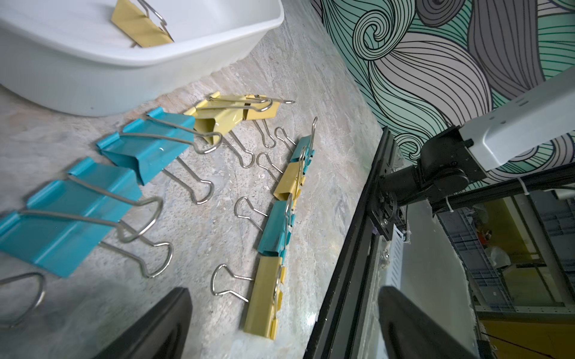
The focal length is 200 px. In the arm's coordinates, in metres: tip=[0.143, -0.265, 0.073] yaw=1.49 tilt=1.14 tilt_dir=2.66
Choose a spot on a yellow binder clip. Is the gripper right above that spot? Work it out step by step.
Yellow binder clip: pixel (264, 305)
Going straight down, the gripper lands at: (220, 301)
Gap right in the image: about 0.026 m
Gap up in the image: about -0.003 m
Image right, in the arm's axes = (cos(yaw), sin(yaw)) = (cos(1.49), sin(1.49)) = (0.081, 0.997)
Image up, in the arm's axes = (-sin(yaw), cos(yaw)) = (-0.997, 0.081)
Move = gap right * image right + gap up * image up = 0.026 * (0.081, 0.997) + (-0.003) * (-0.997, 0.081) = (0.005, 0.026) m
New position = tip + move = (0.143, -0.265) + (0.005, 0.026) = (0.148, -0.239) m
Distance to move = sqrt(0.005^2 + 0.026^2) = 0.026 m
Lined up (within 0.02 m)? 0.026 >= 0.02, so no
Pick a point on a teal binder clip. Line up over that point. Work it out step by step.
Teal binder clip: pixel (150, 142)
Going straight down, the gripper lands at: (220, 301)
Gap right in the image: about -0.069 m
Gap up in the image: about 0.077 m
Image right, in the arm's axes = (cos(yaw), sin(yaw)) = (cos(1.49), sin(1.49)) = (0.081, 0.997)
Image up, in the arm's axes = (-sin(yaw), cos(yaw)) = (-0.997, 0.081)
Move = gap right * image right + gap up * image up = -0.069 * (0.081, 0.997) + 0.077 * (-0.997, 0.081) = (-0.082, -0.063) m
New position = tip + move = (0.143, -0.265) + (-0.082, -0.063) = (0.061, -0.328) m
Distance to move = sqrt((-0.082)^2 + (-0.063)^2) = 0.103 m
Lined up already (within 0.02 m)? 0.103 >= 0.02, so no
